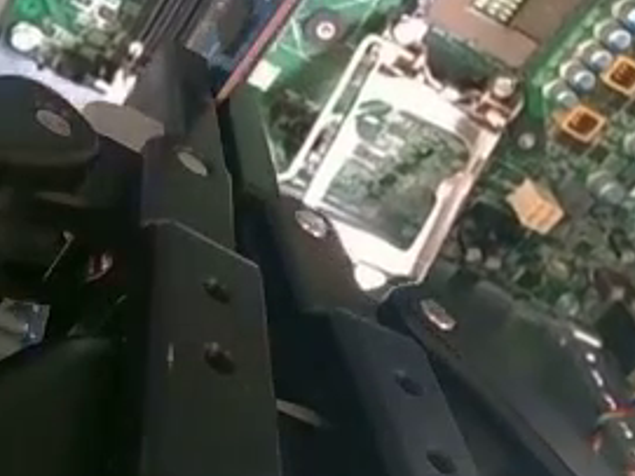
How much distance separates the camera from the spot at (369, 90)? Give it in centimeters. 27.0
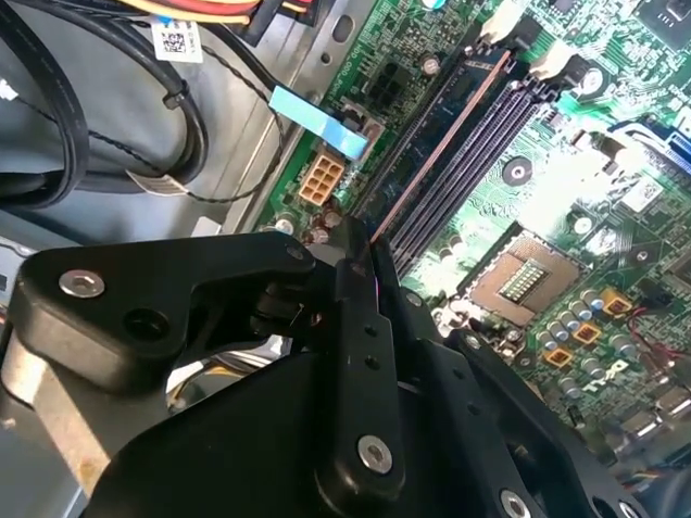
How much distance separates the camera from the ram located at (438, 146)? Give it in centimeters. 15.7
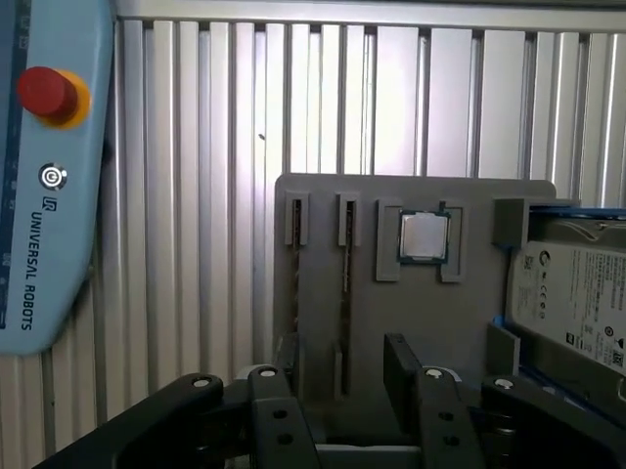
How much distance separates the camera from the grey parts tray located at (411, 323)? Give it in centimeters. 28.6
